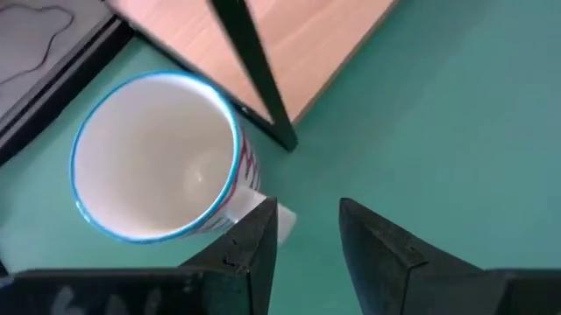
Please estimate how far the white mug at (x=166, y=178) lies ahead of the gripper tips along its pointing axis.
9.0 centimetres
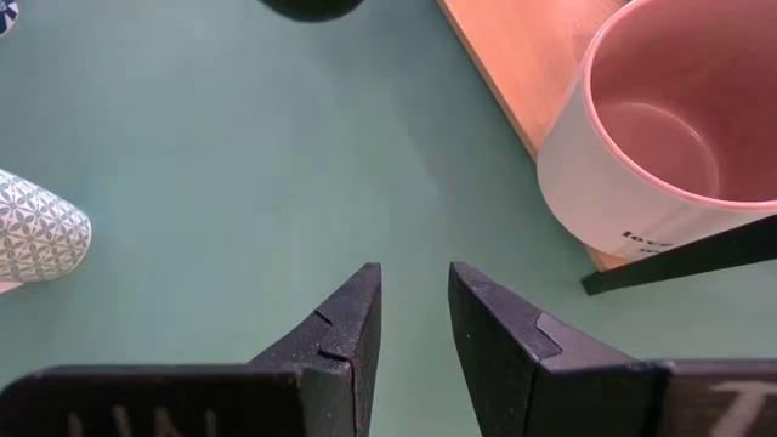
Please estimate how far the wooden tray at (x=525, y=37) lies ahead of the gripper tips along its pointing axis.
20.3 centimetres
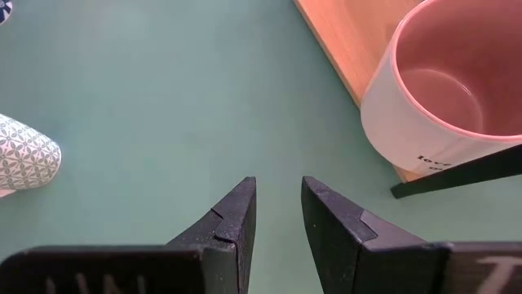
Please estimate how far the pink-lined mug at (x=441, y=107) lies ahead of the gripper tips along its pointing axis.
11.7 centimetres
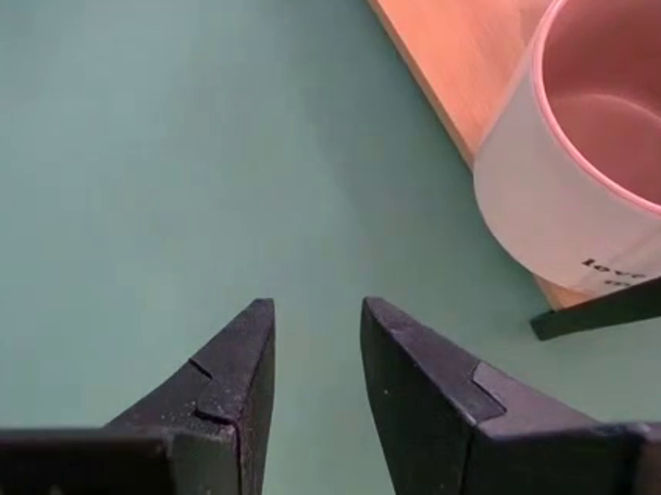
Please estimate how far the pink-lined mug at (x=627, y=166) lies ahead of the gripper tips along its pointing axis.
11.7 centimetres
